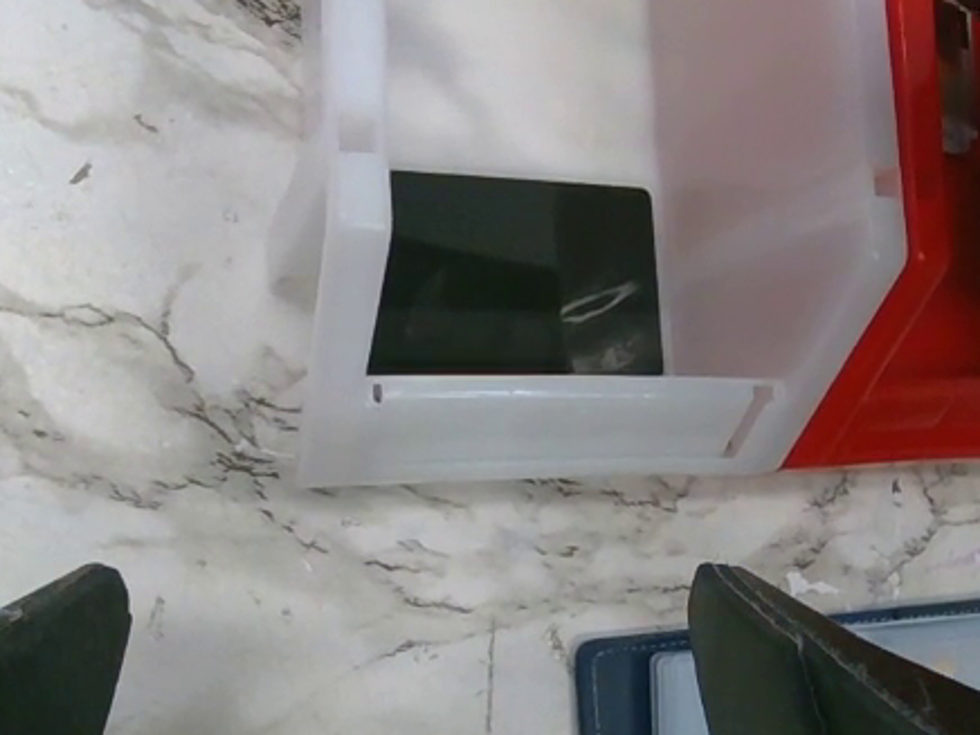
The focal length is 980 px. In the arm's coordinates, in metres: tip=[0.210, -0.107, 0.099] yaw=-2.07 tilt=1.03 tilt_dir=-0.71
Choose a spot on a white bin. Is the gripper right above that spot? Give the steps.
White bin: at (763, 149)
Spot straight below the gripper: (303, 587)
Error right in the image: about 0.097 m
Error up in the image: about 0.102 m
Image right, in the arm's axes = (cos(yaw), sin(yaw)) = (cos(-2.07), sin(-2.07)) = (-0.479, -0.878)
Image up, in the arm's axes = (-sin(yaw), cos(yaw)) = (0.878, -0.479)
Move = error right * image right + error up * image up = 0.097 * (-0.479, -0.878) + 0.102 * (0.878, -0.479) = (0.043, -0.134) m
Target = tip + move = (0.210, -0.107) + (0.043, -0.134) = (0.253, -0.241) m
Length of the move = sqrt(0.043^2 + (-0.134)^2) = 0.141 m
Lined up (within 0.02 m)? 0.141 >= 0.02, so no
